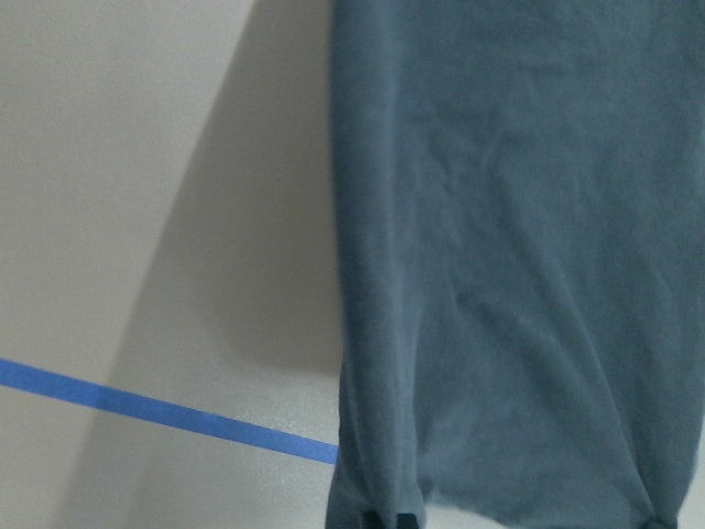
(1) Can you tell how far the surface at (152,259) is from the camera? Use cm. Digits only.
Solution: 20.7
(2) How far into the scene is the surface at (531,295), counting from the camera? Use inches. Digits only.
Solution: 10.2
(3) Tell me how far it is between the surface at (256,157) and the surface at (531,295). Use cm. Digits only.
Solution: 15.1
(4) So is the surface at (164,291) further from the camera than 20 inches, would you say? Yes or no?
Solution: no
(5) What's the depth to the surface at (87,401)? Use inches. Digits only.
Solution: 8.1
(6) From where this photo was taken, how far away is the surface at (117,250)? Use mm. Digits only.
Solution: 201
